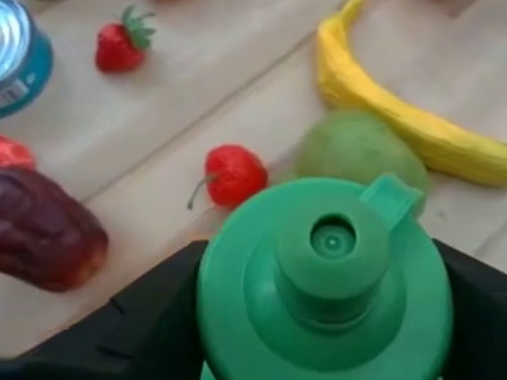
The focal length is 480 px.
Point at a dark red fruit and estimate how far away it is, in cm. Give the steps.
Pixel: (33, 229)
Opposite edges: (0, 271), (66, 193)
Apparent size = √((66 − 0)² + (271 − 193)²) = 102 px
True size ≈ 5.3 cm
Distance = focal length × true size ÷ apparent size = 480 × 5.3 ÷ 102 = 24.9 cm
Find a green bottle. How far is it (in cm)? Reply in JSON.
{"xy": [326, 291], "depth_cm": 7.0}
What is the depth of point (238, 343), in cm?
8.0
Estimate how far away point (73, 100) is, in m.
0.334
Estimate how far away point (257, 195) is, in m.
0.094
